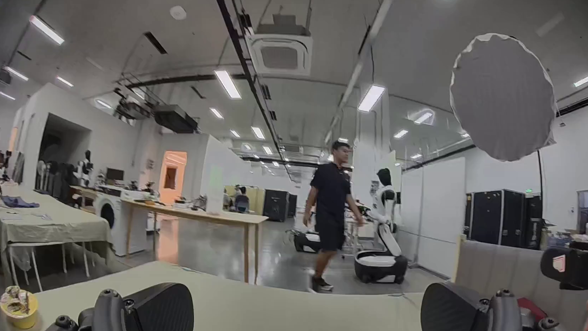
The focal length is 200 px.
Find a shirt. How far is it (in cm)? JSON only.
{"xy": [330, 180], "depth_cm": 220.5}
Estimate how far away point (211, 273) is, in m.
2.168
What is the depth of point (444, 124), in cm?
717.9
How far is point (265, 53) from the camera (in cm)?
279.7
